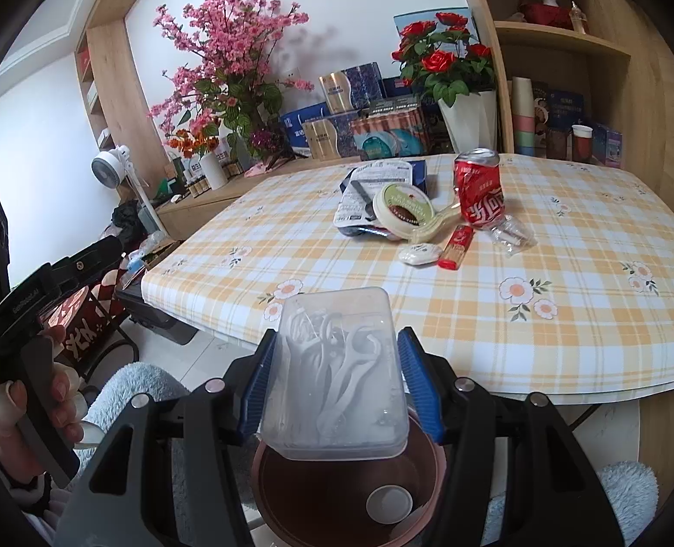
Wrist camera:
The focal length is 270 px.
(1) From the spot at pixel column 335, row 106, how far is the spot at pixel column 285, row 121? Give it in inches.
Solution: 12.2 in
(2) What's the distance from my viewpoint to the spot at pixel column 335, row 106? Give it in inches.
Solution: 32.7 in
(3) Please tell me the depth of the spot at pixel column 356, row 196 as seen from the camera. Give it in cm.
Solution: 39.4 cm
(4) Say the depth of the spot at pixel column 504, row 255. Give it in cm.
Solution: 27.2 cm
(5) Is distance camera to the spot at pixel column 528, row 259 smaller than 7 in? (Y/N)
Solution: N
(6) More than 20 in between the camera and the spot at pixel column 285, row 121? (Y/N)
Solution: Y
